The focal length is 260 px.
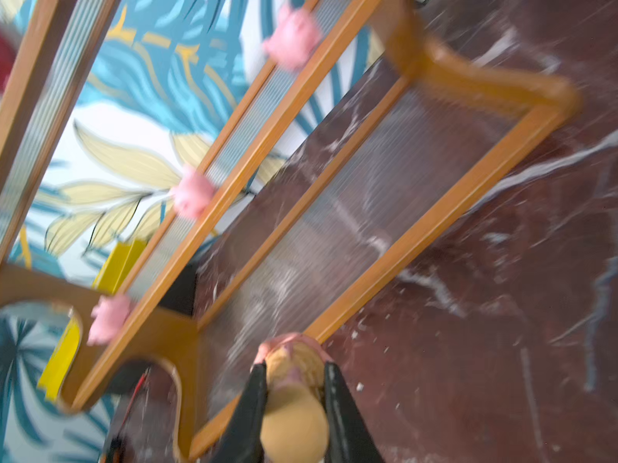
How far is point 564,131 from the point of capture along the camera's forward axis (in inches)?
7.87

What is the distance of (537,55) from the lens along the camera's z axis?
0.24m

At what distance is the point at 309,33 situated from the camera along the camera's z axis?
17.5cm

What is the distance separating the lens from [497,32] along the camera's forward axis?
0.28 meters

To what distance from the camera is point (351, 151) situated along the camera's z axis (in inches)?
13.61

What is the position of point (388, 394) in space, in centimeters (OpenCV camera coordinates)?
(6.1, 11.8, 20.8)

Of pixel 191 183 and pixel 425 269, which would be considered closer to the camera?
pixel 191 183

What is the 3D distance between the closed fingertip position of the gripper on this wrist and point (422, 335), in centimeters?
14.8

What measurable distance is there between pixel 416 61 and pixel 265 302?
324 millimetres

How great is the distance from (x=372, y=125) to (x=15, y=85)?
324 millimetres

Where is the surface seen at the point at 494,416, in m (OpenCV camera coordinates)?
(0.109, 0.102, 0.163)

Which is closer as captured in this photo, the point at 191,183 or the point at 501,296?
the point at 501,296

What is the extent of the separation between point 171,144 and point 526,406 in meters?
0.58

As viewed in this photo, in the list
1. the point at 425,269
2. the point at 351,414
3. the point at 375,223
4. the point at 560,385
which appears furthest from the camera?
the point at 375,223

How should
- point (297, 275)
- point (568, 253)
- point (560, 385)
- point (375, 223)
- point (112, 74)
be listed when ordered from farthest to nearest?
point (112, 74) > point (297, 275) > point (375, 223) > point (568, 253) > point (560, 385)

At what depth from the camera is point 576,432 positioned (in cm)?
14.0

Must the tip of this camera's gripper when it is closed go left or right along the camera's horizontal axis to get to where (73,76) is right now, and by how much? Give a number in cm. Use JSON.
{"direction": "left", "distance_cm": 18.1}

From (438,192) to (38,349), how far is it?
40.05 inches

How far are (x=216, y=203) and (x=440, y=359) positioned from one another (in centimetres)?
19.3

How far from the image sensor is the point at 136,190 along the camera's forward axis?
21.40 inches

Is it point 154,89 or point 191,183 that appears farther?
point 154,89

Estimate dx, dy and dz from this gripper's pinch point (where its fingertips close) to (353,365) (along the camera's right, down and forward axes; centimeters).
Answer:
(4.4, 6.3, 14.3)

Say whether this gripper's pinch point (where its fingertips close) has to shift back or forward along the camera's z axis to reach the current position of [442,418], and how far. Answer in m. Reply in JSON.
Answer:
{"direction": "forward", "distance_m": 0.083}

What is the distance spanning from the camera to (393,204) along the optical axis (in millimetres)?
279

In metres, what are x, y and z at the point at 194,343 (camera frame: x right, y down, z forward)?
(-0.187, 0.170, 0.413)

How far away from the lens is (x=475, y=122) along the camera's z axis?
0.815 feet

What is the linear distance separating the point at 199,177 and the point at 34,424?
0.84 metres
